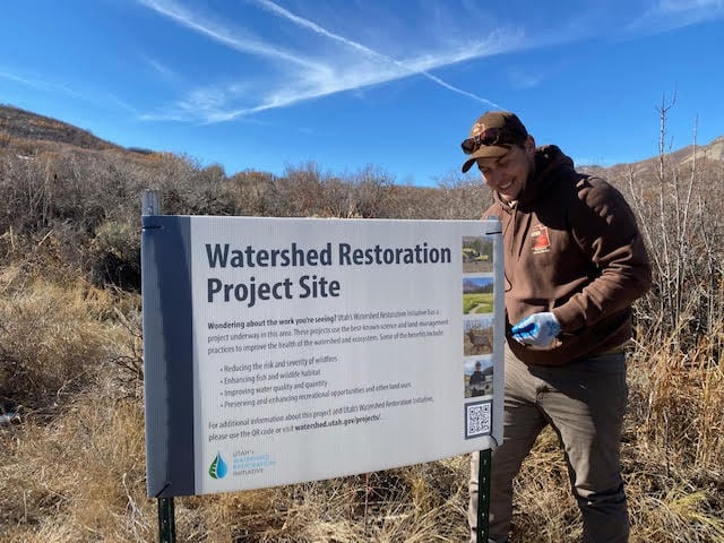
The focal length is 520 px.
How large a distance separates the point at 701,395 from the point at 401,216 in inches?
309

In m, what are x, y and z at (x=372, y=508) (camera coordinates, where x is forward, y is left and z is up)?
(2.87, -0.06, -1.30)

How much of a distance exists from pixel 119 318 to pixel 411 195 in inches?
312

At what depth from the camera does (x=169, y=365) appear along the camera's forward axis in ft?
4.99

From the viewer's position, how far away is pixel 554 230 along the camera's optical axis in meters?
2.02

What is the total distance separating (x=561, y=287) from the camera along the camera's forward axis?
2047 millimetres

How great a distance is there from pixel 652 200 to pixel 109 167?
37.9 feet

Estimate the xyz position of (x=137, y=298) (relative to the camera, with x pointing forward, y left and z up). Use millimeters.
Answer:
(6812, 2931, -347)

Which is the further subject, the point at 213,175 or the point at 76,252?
the point at 213,175

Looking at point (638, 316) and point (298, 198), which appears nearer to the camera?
point (638, 316)

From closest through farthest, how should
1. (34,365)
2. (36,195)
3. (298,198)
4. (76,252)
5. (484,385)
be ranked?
1. (484,385)
2. (34,365)
3. (76,252)
4. (36,195)
5. (298,198)

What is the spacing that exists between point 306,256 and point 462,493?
1933mm

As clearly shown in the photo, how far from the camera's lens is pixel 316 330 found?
168cm

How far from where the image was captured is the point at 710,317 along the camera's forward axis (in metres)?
3.71

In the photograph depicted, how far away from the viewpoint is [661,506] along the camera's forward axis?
261 centimetres

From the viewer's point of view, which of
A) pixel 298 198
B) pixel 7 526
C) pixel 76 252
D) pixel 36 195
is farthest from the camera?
pixel 298 198

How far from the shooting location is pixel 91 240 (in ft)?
26.0

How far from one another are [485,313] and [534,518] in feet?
4.55

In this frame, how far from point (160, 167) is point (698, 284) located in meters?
13.5

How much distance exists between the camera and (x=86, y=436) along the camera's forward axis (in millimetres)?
3086

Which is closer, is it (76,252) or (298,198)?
(76,252)

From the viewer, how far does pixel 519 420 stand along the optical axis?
232 cm

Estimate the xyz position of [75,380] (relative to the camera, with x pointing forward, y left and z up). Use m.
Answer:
(4.22, 2.32, -0.88)
